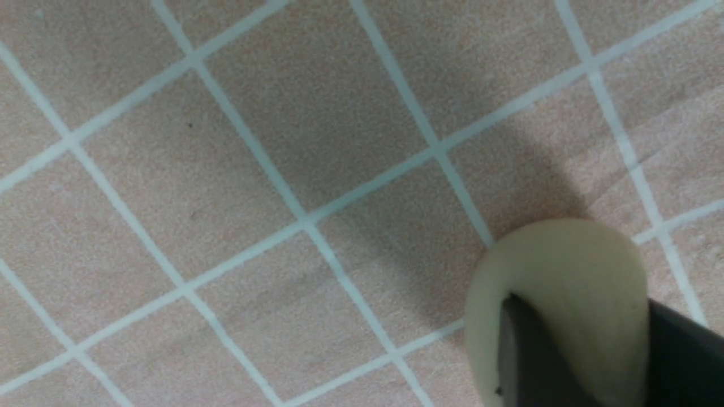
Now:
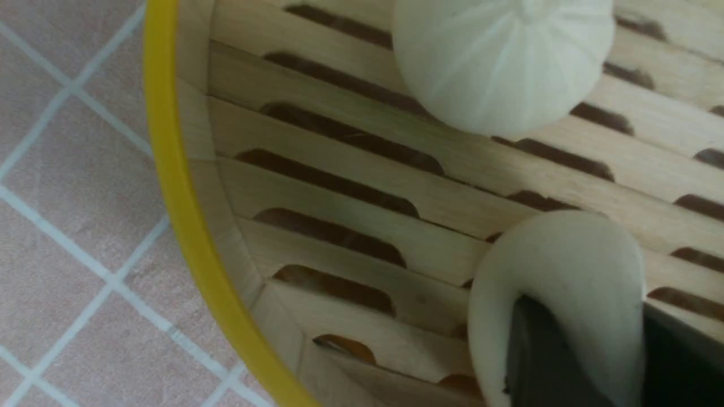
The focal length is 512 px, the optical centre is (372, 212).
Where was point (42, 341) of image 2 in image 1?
out of view
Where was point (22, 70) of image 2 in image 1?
out of view
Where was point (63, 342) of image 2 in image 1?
out of view
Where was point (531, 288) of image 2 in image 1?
on the gripper
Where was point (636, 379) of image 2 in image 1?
on the gripper
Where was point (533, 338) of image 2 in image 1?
on the gripper
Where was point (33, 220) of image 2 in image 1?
out of view
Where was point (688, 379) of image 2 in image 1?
on the gripper
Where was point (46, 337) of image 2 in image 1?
out of view
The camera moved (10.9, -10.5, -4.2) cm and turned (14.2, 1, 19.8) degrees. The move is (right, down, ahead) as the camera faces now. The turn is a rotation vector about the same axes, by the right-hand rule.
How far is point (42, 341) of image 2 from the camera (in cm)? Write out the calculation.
Same point in image 1: out of view, so can't triangulate
Depth by eye ≈ 16.8 cm
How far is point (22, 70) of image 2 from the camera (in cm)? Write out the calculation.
Same point in image 1: out of view, so can't triangulate
Depth by eye ≈ 16.3 cm
